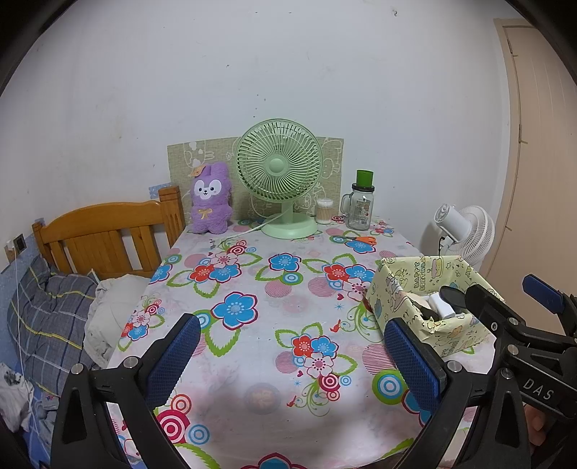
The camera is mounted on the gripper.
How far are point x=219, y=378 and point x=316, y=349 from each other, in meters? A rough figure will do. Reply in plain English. The segment joining point x=219, y=378 and point x=316, y=349 has a length of 0.15 m.
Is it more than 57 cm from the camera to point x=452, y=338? no
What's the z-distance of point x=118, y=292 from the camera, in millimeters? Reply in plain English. Relative to the camera, point x=118, y=292 sits at a depth of 470 mm.
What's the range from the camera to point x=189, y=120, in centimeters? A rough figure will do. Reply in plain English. From the lens, point x=189, y=120 is about 57 cm away.
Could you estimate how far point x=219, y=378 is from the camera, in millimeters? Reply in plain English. The distance from the camera to point x=219, y=378 is 256 mm.
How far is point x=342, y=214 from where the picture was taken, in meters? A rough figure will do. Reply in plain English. From the lens, point x=342, y=214 is about 0.81 m away.
